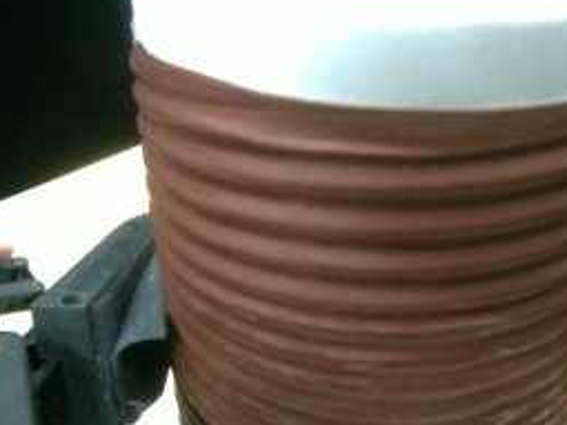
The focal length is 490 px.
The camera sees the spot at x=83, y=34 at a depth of 62.8 cm.
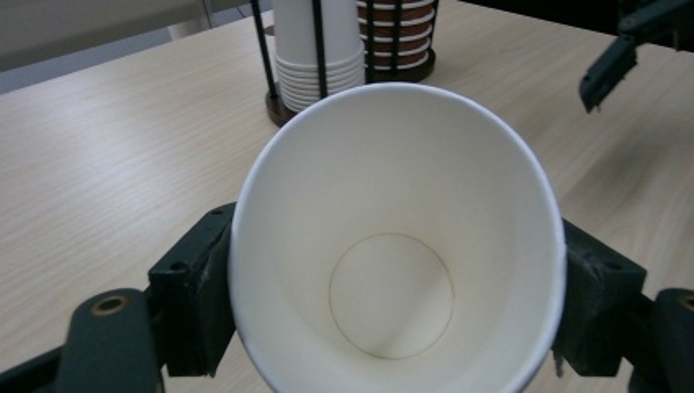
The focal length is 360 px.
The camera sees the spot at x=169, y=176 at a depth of 27.5 cm.
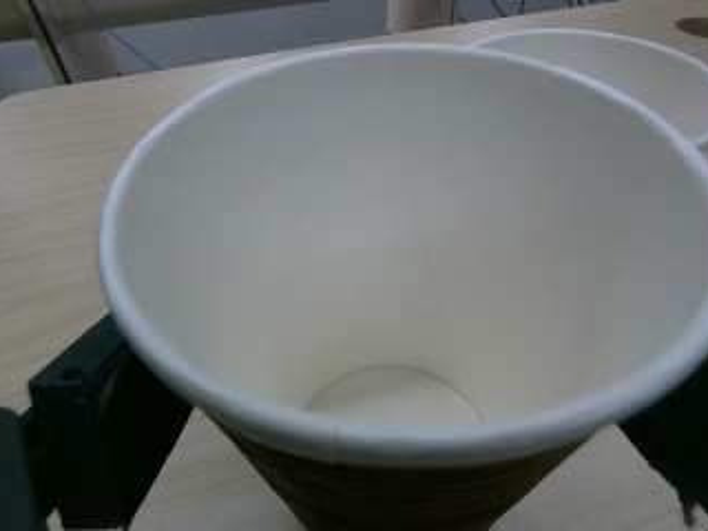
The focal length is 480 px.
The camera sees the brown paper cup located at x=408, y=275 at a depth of 13.9 cm.
